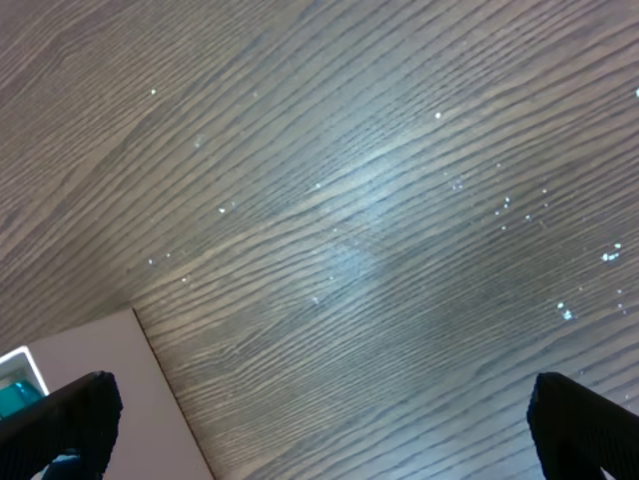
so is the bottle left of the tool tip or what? yes
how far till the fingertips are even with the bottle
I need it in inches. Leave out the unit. 8.0
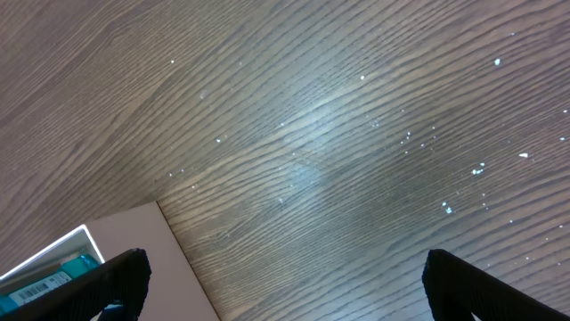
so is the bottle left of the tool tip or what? yes
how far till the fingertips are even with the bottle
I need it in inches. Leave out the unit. 8.2
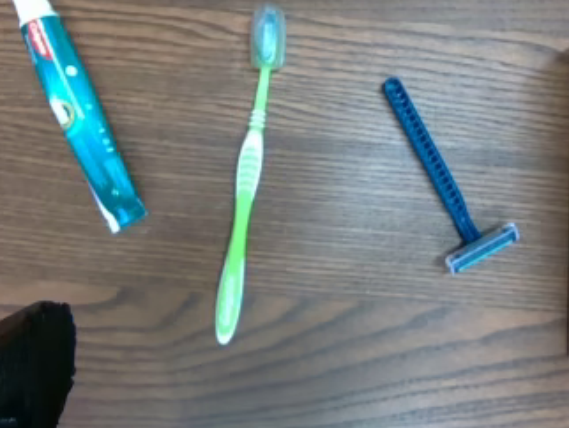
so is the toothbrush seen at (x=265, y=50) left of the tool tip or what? yes
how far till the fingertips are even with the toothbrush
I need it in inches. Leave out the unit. 9.1
